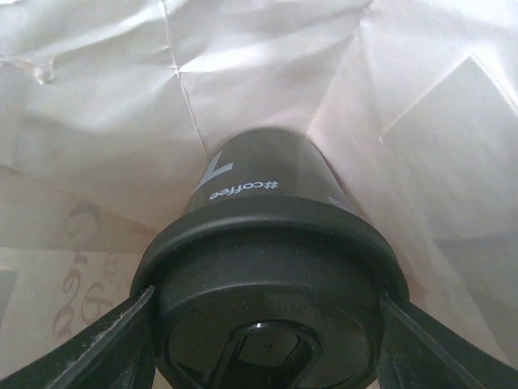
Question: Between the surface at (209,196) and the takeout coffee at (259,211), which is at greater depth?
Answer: the surface at (209,196)

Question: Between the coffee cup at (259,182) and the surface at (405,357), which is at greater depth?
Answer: the coffee cup at (259,182)

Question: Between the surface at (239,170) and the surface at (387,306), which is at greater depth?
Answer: the surface at (239,170)

